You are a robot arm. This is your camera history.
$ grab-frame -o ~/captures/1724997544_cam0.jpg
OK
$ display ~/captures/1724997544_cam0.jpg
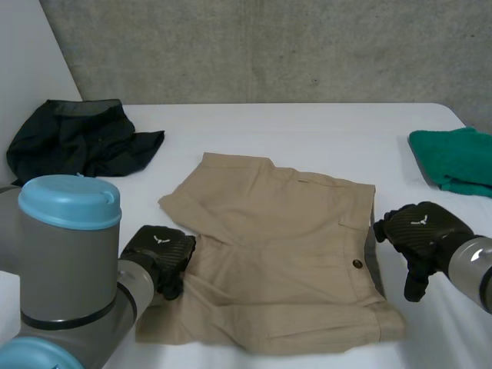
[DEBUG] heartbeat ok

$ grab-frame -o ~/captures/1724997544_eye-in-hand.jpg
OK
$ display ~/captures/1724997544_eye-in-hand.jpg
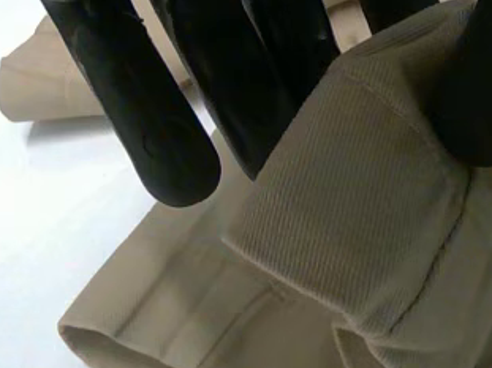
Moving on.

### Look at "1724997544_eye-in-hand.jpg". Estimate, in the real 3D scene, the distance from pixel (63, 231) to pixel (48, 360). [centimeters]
Pixel (63, 231) and pixel (48, 360) are 5.7 cm apart.

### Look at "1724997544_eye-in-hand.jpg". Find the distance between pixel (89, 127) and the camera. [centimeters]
The depth of pixel (89, 127) is 29.8 cm.

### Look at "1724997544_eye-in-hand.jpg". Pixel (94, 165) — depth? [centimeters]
Pixel (94, 165) sits 27.6 cm from the camera.

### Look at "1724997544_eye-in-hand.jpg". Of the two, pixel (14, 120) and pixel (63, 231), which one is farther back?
For pixel (14, 120) versus pixel (63, 231), the deeper object is pixel (14, 120).

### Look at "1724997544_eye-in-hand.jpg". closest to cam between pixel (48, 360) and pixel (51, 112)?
Weighing pixel (48, 360) against pixel (51, 112) for camera distance, the nearer is pixel (48, 360).

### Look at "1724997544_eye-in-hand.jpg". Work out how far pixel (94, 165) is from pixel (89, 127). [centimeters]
distance from pixel (94, 165) to pixel (89, 127) is roughly 2.9 cm

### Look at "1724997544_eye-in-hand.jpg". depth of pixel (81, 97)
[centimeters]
From where the picture was taken, pixel (81, 97) is about 28.2 cm away.

